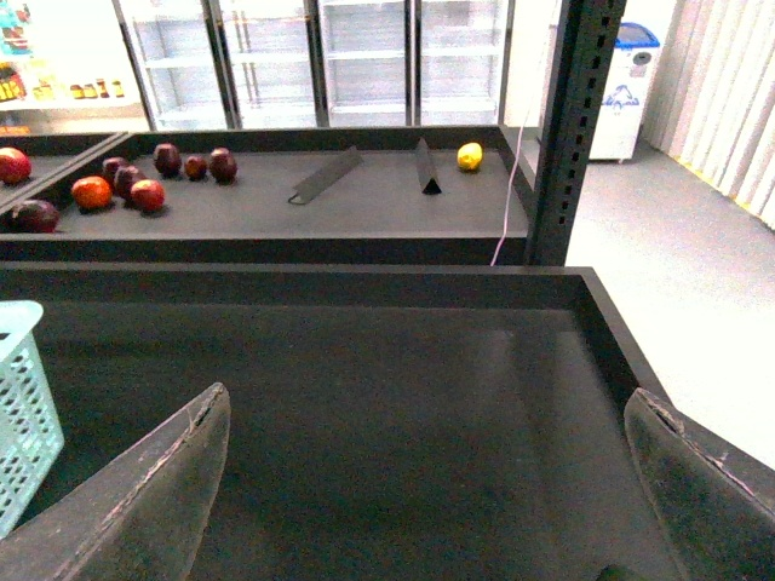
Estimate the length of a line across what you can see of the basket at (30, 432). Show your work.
True size ≈ 21.0 cm
Opposite edges: (32, 301), (32, 496)
Apparent size = 496 - 301 = 195 px
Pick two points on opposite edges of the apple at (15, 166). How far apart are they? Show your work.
True size ≈ 9.6 cm
Opposite edges: (15, 149), (15, 183)
Apparent size = 183 - 149 = 34 px
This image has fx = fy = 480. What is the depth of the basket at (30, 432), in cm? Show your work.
Distance from the camera = focal length · true size / apparent size = 480 · 21.0 / 195 = 51.7 cm
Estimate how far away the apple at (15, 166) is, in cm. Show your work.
Distance from the camera = focal length · true size / apparent size = 480 · 9.6 / 34 = 135.5 cm
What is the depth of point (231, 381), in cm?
67.7
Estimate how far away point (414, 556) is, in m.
0.469
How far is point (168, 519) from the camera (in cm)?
7.6
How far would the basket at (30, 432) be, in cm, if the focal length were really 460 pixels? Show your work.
Distance from the camera = focal length · true size / apparent size = 460 · 21.0 / 195 = 49.5 cm
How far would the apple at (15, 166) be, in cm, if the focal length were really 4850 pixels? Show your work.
Distance from the camera = focal length · true size / apparent size = 4850 · 9.6 / 34 = 1369.4 cm
